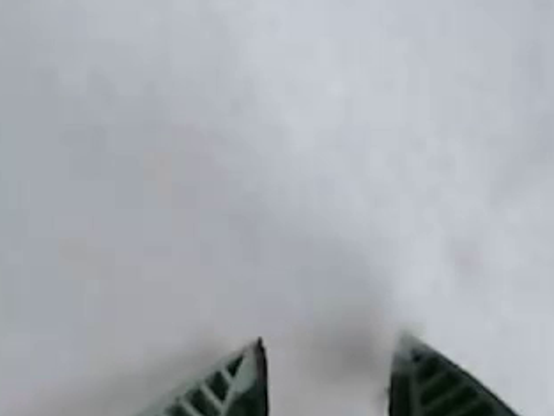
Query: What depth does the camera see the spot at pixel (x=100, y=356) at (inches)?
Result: 5.9 inches.
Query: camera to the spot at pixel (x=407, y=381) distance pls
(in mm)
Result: 122 millimeters.
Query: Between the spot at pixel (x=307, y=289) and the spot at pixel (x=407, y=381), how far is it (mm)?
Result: 31 millimeters.
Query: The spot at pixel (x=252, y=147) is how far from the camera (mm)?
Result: 144 millimeters.
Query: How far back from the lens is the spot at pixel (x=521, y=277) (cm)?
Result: 14.5 centimeters.
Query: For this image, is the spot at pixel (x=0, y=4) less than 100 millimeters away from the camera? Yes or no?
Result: No.
